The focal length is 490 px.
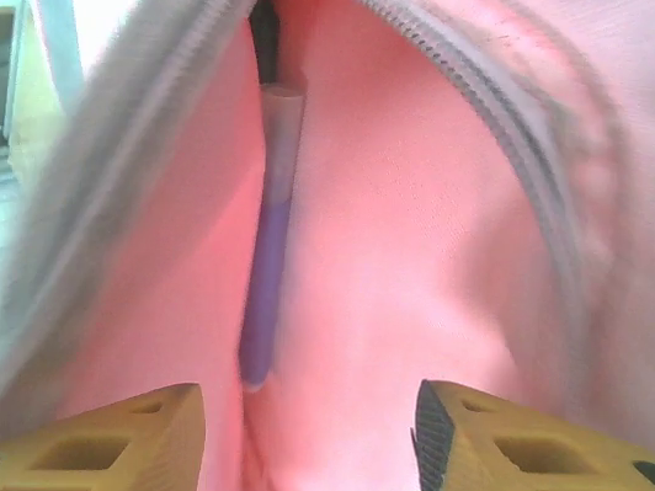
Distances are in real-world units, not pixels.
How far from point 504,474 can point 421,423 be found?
0.032 metres

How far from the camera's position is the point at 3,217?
698 mm

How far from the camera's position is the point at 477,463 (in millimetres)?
67

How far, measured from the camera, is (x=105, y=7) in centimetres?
22.8

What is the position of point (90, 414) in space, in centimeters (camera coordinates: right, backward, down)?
(-3.8, -7.6, 2.7)

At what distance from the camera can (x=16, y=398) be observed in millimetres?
78

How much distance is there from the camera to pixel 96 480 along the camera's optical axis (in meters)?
0.060

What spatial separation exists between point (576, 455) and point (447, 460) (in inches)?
0.75

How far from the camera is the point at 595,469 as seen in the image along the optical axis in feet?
0.213

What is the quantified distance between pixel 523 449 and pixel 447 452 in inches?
0.45

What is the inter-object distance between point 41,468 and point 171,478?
0.062 feet

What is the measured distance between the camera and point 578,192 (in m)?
0.113

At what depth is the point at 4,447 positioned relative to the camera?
0.066 m

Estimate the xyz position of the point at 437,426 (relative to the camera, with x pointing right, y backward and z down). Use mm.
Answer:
(19, -84, 31)

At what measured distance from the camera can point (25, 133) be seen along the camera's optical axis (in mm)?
602

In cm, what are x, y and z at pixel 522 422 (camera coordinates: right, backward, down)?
(3.0, -7.6, 2.7)
